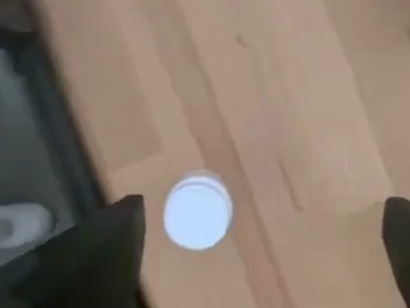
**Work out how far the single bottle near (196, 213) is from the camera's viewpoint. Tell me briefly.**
235 mm from the camera.

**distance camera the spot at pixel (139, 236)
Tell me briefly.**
The depth is 101 mm.

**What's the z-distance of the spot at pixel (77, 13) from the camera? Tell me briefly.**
Estimated at 307 mm.

